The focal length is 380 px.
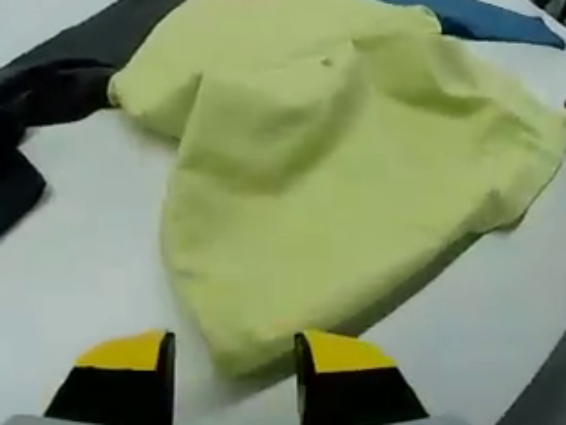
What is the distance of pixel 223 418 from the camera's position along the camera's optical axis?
0.142 meters

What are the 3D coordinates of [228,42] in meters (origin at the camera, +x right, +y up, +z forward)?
(-0.041, 0.135, 0.281)

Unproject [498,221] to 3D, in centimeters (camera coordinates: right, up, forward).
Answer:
(14.0, -0.9, 22.0)

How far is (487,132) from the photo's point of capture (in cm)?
26.6

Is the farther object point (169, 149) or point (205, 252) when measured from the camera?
point (169, 149)

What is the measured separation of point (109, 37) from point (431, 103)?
269mm

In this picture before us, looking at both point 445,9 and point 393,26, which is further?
point 445,9

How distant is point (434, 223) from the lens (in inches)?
8.24

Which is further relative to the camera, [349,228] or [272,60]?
[272,60]

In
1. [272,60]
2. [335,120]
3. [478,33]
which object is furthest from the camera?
[478,33]

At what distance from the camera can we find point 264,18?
0.313 meters

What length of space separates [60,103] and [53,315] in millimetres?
146

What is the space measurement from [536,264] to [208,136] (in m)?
0.217

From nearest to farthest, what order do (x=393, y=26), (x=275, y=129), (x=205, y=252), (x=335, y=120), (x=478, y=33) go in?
(x=205, y=252) < (x=275, y=129) < (x=335, y=120) < (x=393, y=26) < (x=478, y=33)

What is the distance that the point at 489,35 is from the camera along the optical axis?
379mm

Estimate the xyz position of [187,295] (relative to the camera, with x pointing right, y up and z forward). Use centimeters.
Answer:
(-4.2, -3.8, 16.7)

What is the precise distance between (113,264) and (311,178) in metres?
0.117

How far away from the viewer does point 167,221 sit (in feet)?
0.601

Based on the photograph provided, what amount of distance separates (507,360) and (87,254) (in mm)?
227

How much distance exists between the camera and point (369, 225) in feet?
0.667

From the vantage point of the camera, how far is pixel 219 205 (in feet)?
0.630

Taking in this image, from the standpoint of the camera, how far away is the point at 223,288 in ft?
0.562

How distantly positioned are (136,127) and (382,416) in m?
0.213
